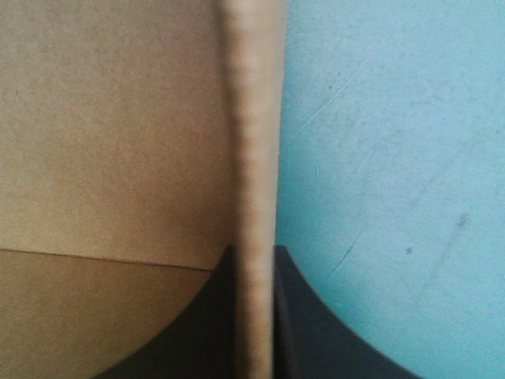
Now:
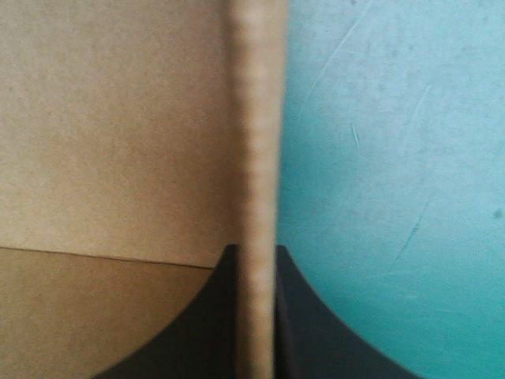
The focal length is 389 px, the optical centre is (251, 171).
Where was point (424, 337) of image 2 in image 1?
hidden
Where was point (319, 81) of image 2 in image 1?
[299, 132]
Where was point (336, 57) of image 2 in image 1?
[313, 119]
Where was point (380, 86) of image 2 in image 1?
[339, 144]
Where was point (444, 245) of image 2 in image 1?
[368, 267]
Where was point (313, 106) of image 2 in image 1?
[293, 148]
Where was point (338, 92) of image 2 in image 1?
[311, 142]
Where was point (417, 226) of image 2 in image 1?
[351, 248]
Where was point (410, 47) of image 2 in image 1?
[362, 123]
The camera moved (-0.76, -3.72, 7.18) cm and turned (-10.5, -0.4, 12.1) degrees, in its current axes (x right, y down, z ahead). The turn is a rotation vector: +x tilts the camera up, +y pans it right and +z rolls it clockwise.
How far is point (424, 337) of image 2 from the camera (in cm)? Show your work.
Same point in image 1: hidden, so can't triangulate
Depth: about 20.0 cm
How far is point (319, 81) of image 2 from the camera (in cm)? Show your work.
Same point in image 1: (299, 132)
Lens distortion: small
Corrected for the turn = (299, 132) rotated by (10.5, 0.4, -12.1) degrees = (286, 48)
Shift in x = 286 - 319 = -33 px
Pixels from centre = 286 - 251 = 35 px
Depth = (focal length * move right - pixels from centre * move ahead) / shift = (389 * (-0.76) - 35 * 7.18) / (-33) = (-295.64 - 251.3) / (-33) = -546.94 / (-33) = 16.6 cm
